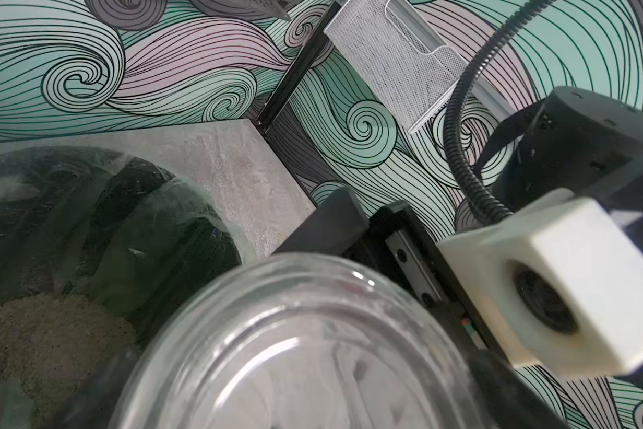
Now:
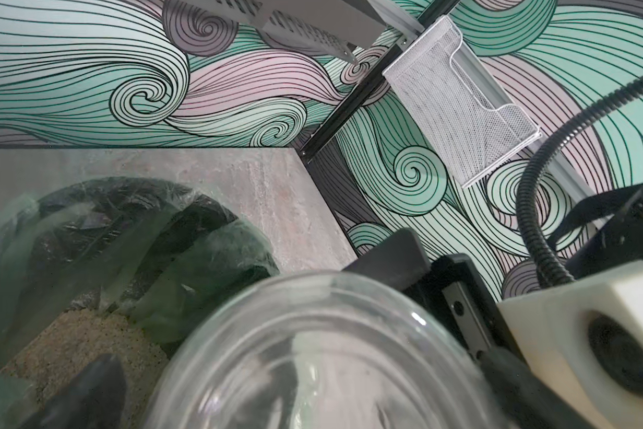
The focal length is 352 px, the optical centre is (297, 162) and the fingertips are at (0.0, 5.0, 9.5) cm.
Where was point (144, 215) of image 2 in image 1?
[75, 182]
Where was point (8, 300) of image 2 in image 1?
out of view
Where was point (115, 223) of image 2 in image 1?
[45, 194]
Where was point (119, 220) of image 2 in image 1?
[50, 190]
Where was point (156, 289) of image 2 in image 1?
[107, 260]
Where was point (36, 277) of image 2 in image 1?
out of view
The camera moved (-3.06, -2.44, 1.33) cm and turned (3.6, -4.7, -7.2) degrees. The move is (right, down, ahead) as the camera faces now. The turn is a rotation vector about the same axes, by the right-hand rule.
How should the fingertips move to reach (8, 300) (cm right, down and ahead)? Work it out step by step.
Match in image 1: out of view, so can't triangulate
Depth ≈ 20.1 cm
Right of the camera ≈ -16.6 cm
Down from the camera ≈ 7.3 cm
Offset = (right, down, depth) − fingertips = (-16.6, 7.3, 20.1) − (0.0, 5.0, 9.5) = (-16.6, 2.3, 10.6) cm
Is that point where the fingertips would close? no
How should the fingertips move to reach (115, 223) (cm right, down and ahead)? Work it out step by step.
Match in image 1: (45, 194)
Lens distortion: small
With the camera's turn undone = (45, 194) rotated by (-3.6, 4.7, 7.2) degrees = (82, 185)
Shift in y = 185 − 223 = -38 px
Pixels from centre = 185 − 162 = 23 px
Depth = (focal length × move down − pixels from centre × move ahead) ÷ shift = (352 × (-2.44) − 23 × 1.33) ÷ (-38) = (-858.88 − 30.59) ÷ (-38) = -889.47 ÷ (-38) = 23.4 cm
Right of the camera ≈ -12.1 cm
Down from the camera ≈ 3.8 cm
Offset = (right, down, depth) − fingertips = (-12.1, 3.8, 23.4) − (0.0, 5.0, 9.5) = (-12.1, -1.2, 13.9) cm
Is that point where the fingertips would close? no
